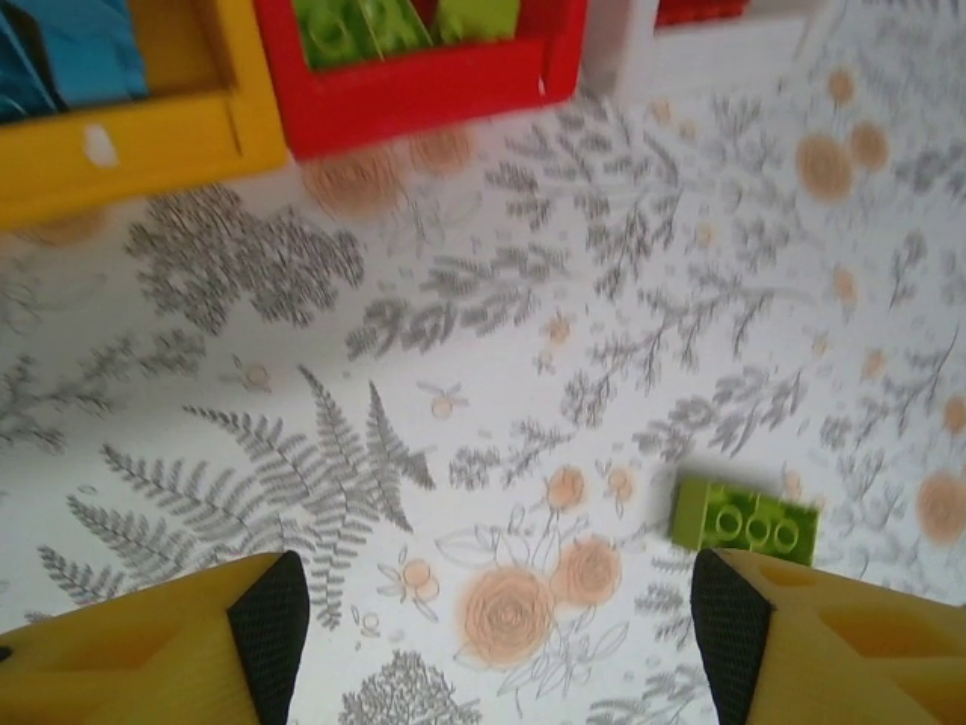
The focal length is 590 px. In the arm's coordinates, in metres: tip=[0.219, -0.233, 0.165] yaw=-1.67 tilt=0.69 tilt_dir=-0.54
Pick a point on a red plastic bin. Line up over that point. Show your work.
Red plastic bin: pixel (340, 109)
Where the gripper would land: (372, 508)
Offset right in the image: about -0.020 m
Offset up in the image: about 0.140 m
Image right, in the arm's axes = (cos(yaw), sin(yaw)) = (cos(-1.67), sin(-1.67)) = (-0.099, -0.995)
Image up, in the arm's axes = (-sin(yaw), cos(yaw)) = (0.995, -0.099)
Move = offset right * image right + offset up * image up = -0.020 * (-0.099, -0.995) + 0.140 * (0.995, -0.099) = (0.141, 0.006) m
New position = tip + move = (0.219, -0.233) + (0.141, 0.006) = (0.360, -0.227) m
Length of the move = sqrt(0.141^2 + 0.006^2) = 0.141 m
Lined up to begin with (within 0.02 m)? 0.141 >= 0.02, so no
